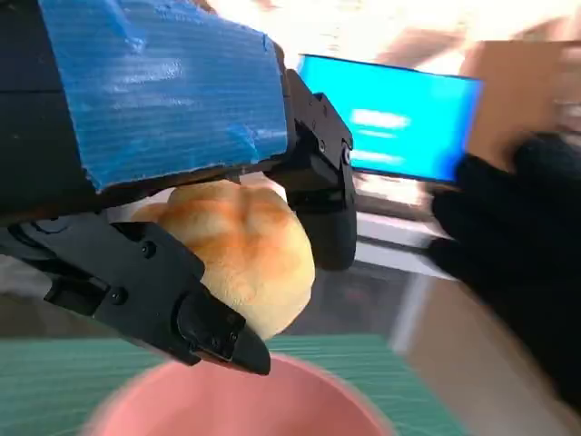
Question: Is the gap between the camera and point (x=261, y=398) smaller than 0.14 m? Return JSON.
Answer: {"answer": false}

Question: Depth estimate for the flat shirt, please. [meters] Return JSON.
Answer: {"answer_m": null}

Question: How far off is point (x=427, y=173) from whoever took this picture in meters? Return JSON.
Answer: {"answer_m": 1.162}

